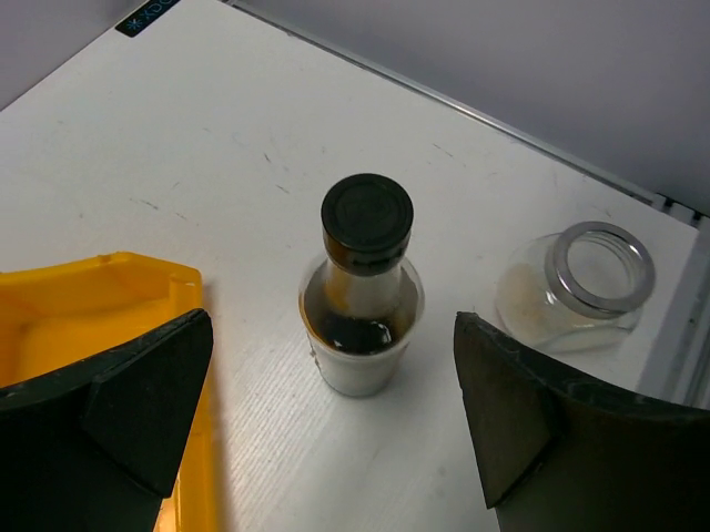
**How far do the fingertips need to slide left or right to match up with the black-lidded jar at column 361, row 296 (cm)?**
right by 1.1

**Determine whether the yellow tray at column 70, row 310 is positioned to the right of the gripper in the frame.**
No.

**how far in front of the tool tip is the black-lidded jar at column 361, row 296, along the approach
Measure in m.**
0.023

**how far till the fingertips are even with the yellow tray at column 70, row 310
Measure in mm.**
127

